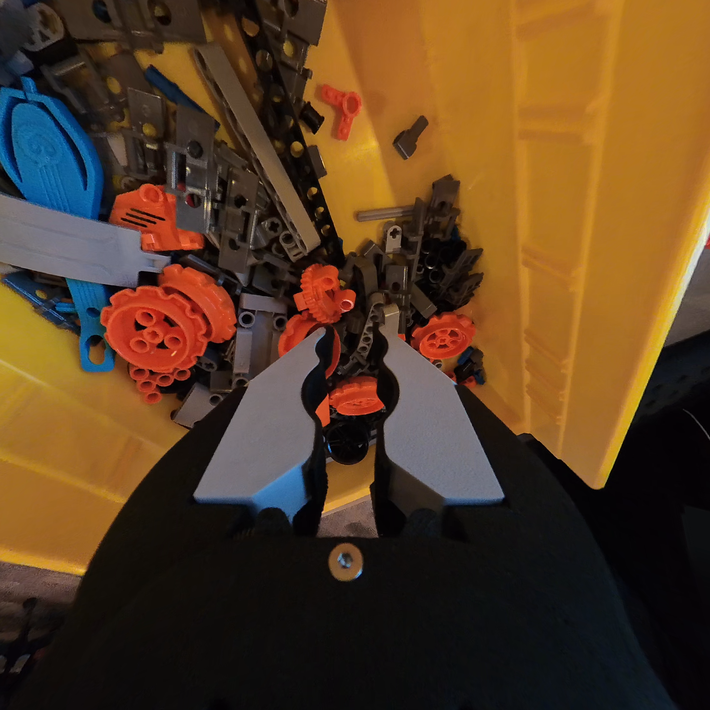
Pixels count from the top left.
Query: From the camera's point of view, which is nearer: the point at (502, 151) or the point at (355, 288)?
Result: The point at (502, 151).
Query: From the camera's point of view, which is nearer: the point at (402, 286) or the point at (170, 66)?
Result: The point at (170, 66).
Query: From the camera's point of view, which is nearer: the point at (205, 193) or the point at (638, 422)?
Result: The point at (205, 193).
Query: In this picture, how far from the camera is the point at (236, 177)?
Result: Around 113 mm.
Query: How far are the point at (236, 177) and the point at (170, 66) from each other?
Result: Around 38 mm.
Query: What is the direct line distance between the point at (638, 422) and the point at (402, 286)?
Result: Around 326 mm.
